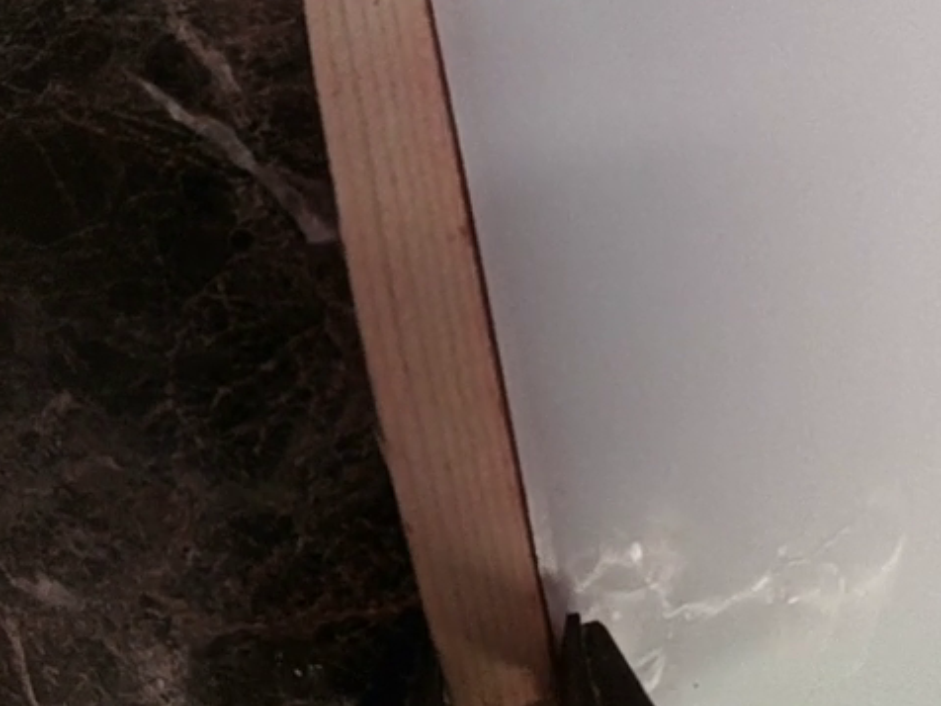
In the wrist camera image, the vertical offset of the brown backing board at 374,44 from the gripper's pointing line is 82mm up.
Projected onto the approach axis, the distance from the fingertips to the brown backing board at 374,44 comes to 26mm.
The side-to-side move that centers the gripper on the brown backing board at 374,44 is 17mm left.
